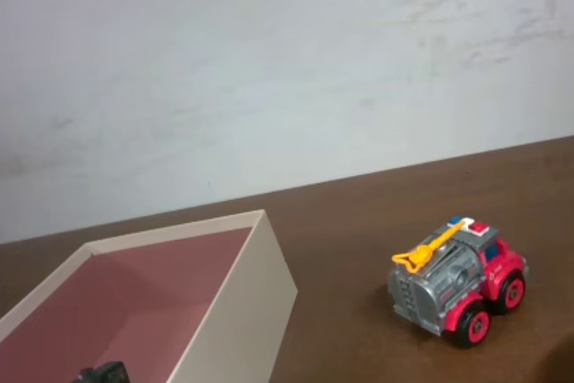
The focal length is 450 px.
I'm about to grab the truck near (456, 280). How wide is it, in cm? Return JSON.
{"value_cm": 8.7}

